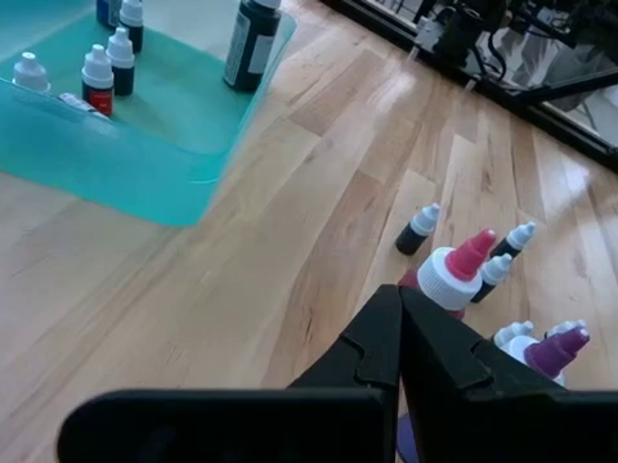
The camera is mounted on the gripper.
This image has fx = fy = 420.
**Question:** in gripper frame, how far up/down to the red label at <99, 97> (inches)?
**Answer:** The gripper should go 1.9 inches up.

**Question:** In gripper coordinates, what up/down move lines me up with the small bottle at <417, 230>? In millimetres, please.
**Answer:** Move the gripper 51 millimetres down.

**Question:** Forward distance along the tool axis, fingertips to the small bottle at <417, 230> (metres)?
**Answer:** Something like 0.205 metres.

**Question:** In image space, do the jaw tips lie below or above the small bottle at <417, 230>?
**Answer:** In the shot, the jaw tips are below the small bottle at <417, 230>.

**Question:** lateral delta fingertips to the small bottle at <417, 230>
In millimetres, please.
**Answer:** Approximately 29 millimetres right.

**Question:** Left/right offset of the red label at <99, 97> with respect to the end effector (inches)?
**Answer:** Should be 7.7 inches left.

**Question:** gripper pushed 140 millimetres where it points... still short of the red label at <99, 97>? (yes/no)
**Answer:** yes

